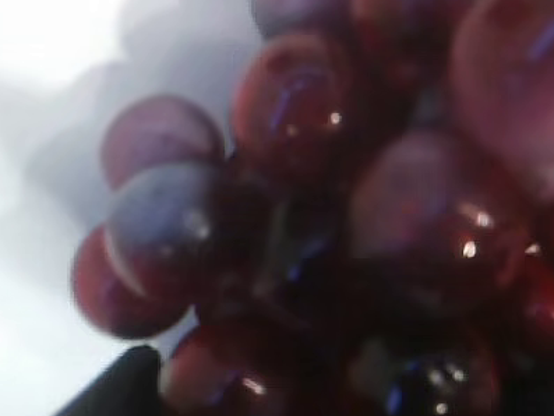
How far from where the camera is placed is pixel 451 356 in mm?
85

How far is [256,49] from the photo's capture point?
0.381 feet

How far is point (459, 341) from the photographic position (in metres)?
0.09

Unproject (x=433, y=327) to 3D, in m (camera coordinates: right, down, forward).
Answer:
(0.020, 0.015, 0.087)

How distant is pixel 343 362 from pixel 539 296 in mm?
29

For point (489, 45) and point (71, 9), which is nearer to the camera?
point (489, 45)

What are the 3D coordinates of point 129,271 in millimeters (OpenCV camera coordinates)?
(-20, 9, 95)

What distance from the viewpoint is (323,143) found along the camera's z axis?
3.49 inches

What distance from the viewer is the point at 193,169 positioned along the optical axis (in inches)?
3.79

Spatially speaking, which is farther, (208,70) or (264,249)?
(208,70)

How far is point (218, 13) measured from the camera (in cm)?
11.4

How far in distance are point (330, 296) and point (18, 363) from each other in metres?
0.07

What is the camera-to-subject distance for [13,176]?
0.12 m

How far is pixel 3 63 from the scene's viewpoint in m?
0.12

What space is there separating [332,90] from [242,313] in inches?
1.33

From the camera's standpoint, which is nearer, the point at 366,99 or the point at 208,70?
the point at 366,99

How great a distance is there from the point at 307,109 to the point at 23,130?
0.186 feet

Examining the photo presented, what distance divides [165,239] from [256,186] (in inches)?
0.59

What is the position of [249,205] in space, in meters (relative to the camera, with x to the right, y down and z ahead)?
(-0.004, 0.000, 0.096)

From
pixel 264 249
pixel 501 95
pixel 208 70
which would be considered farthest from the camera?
pixel 208 70

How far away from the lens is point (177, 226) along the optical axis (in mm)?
91

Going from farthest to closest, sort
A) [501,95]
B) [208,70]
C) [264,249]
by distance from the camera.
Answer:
[208,70] → [264,249] → [501,95]
